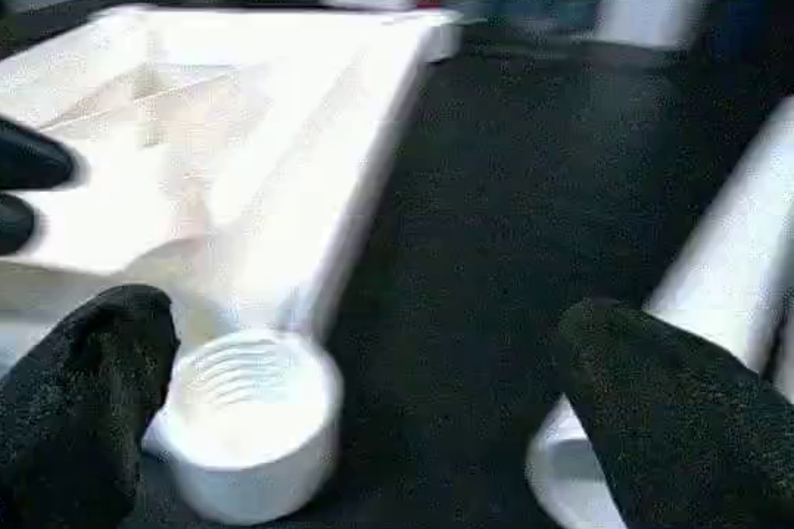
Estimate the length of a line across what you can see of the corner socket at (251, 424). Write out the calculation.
Physical size ≈ 7.7 cm
Edge pixels: (210, 518), (291, 333)
Apparent size = √((291 − 210)² + (518 − 333)²) = 202 px
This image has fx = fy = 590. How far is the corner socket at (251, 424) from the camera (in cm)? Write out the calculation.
Distance from the camera = focal length × physical size / apparent size = 590 × 7.7 / 202 = 22.5 cm
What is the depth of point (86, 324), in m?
0.081
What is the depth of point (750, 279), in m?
0.263
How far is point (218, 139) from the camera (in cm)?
46.9
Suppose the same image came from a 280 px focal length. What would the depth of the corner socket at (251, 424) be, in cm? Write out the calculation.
Distance from the camera = focal length × physical size / apparent size = 280 × 7.7 / 202 = 10.7 cm
